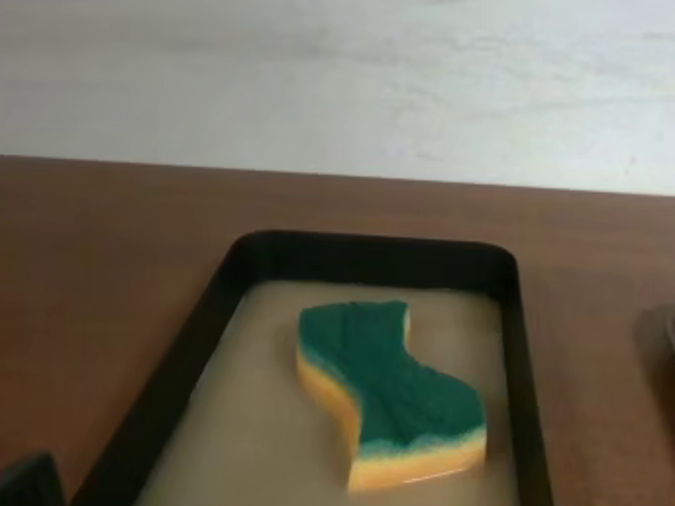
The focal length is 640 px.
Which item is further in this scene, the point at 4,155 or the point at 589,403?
the point at 4,155

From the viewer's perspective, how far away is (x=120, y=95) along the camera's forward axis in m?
0.644

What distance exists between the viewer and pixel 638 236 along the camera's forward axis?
51.5 centimetres

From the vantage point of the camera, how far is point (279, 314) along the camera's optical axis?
41.9cm

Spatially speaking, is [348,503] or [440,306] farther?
[440,306]

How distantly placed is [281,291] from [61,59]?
1.212 ft

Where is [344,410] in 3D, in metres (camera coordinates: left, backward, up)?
(-0.004, -0.319, -0.079)

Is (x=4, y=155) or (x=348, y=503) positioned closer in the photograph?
(x=348, y=503)

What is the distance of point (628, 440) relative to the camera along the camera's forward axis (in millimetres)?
322

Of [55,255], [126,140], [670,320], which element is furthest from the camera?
[126,140]

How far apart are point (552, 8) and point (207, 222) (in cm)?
34.5

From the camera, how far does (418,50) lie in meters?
0.565

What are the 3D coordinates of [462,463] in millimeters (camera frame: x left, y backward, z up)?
(-60, -300, -101)

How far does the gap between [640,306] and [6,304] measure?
1.431 ft

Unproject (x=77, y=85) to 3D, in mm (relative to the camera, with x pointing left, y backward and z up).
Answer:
(256, -648, 166)

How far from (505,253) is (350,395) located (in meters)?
0.158

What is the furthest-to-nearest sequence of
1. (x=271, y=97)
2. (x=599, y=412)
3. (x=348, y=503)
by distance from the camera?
(x=271, y=97) → (x=599, y=412) → (x=348, y=503)

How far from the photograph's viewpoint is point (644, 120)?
1.821ft

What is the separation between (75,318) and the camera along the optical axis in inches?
17.05

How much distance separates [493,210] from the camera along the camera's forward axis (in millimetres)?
562

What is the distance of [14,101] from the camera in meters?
0.671

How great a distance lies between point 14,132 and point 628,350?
2.065 feet

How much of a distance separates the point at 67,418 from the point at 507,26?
44.9 centimetres
